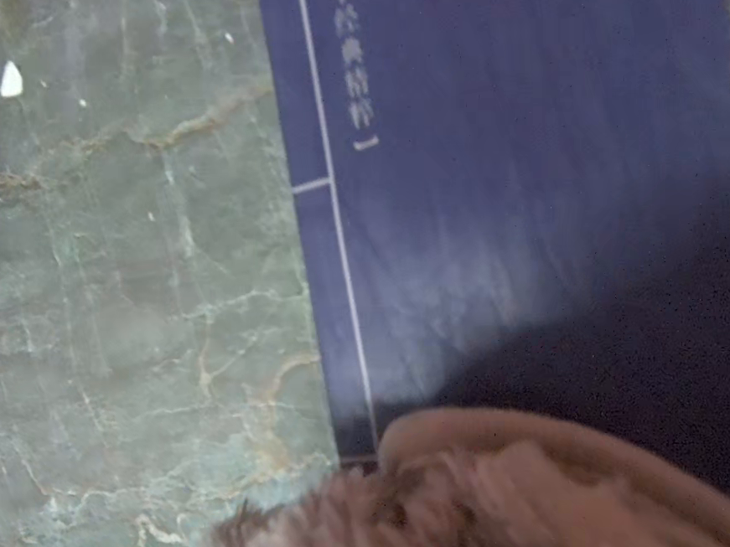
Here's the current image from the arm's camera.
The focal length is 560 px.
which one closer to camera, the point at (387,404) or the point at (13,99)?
the point at (387,404)
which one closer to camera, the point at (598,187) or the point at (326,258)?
the point at (598,187)
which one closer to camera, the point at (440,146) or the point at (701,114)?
the point at (701,114)
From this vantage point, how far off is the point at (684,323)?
0.077 m
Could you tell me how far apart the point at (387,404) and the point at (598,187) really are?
0.051 m
